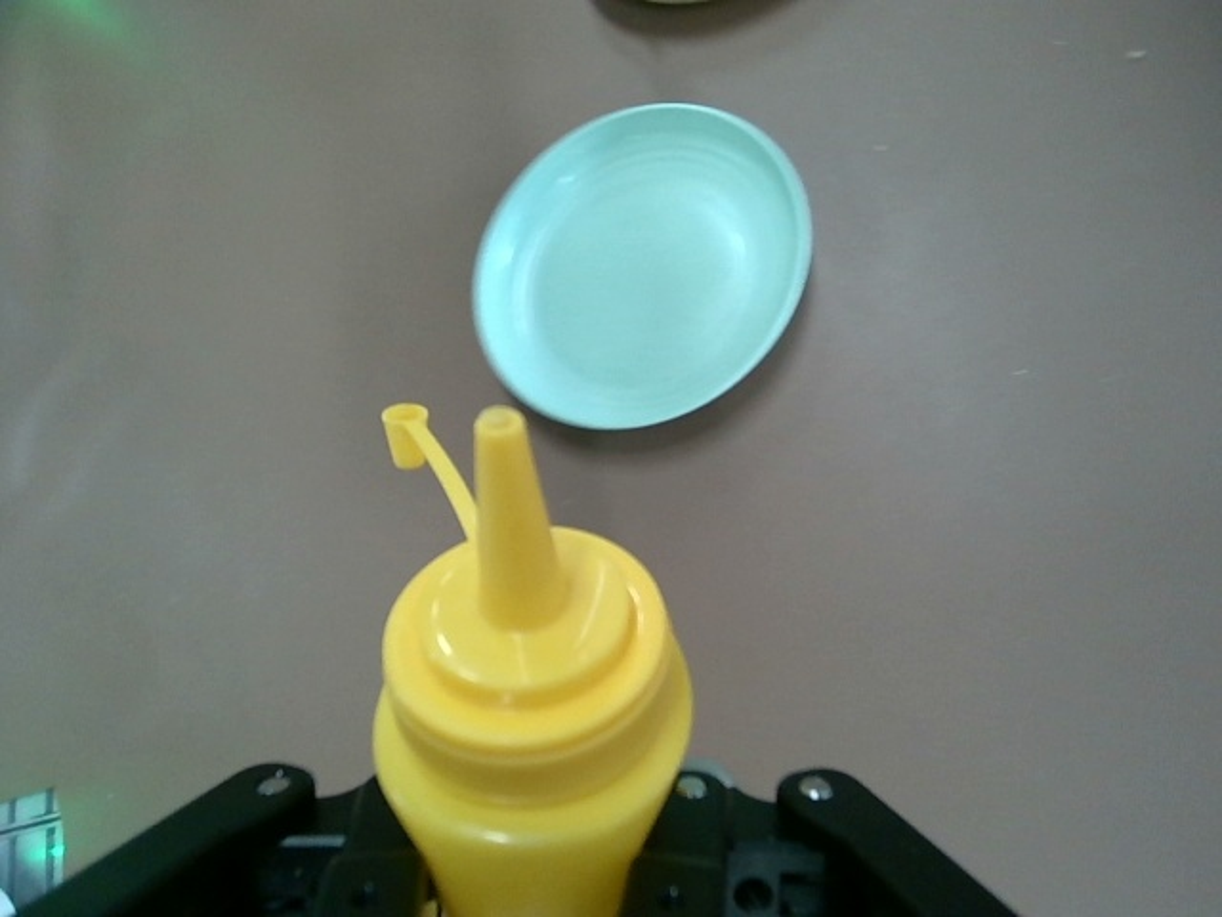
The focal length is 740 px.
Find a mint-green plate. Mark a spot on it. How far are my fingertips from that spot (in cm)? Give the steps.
Where the fingertips would meet: pixel (567, 730), depth ≈ 16.4 cm
Mint-green plate: pixel (642, 264), depth ≈ 43.7 cm
Ahead = object depth - fingertip depth = 43.7 - 16.4 = 27.3 cm
Right of the fingertips ≈ 2.7 cm
Down from the fingertips ≈ -17.6 cm
Total distance = √(ahead² + right² + down²) = √(27.3² + 2.7² + (-17.6)²) = 32.6 cm
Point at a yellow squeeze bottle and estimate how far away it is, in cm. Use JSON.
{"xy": [526, 698], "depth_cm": 9.0}
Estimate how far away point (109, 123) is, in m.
0.67
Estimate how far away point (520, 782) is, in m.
0.09
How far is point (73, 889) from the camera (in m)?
0.09
